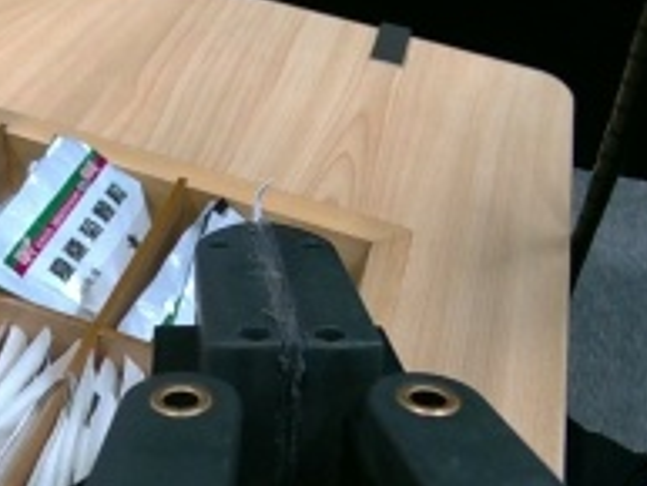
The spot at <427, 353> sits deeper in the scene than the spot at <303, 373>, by 229 mm.
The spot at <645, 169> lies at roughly 1410 mm from the camera.
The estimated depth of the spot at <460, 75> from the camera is 496 mm.
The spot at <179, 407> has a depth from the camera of 76 mm.
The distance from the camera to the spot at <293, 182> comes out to 383 mm.
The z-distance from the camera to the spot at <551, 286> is 365 mm.
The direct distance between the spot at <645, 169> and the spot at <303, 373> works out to 1445 mm.
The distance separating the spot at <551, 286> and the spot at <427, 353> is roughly 83 mm.
